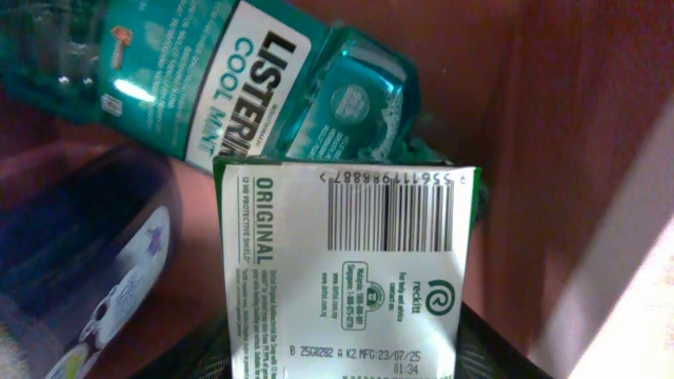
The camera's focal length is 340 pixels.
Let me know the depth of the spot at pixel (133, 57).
4.1 inches
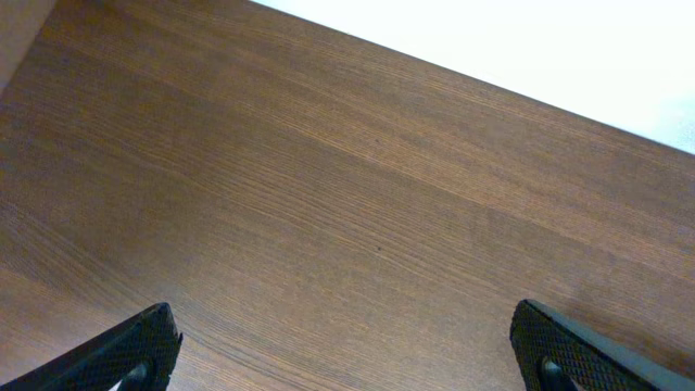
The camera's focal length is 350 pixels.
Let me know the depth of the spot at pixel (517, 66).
15.5 inches
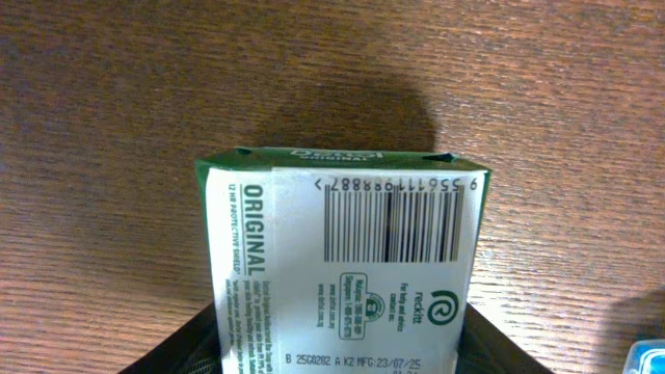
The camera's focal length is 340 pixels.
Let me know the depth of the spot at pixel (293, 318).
2.7 inches
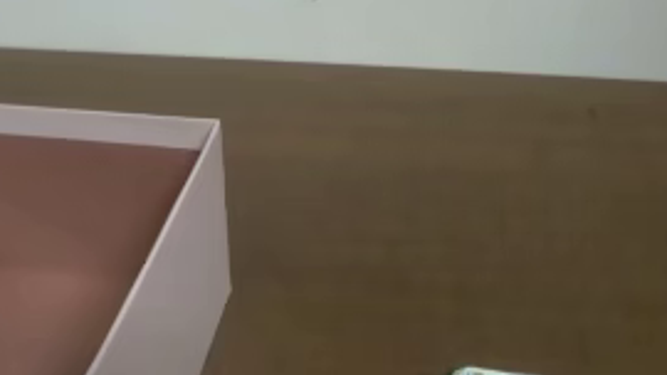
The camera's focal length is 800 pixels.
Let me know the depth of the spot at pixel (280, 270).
16.1 inches
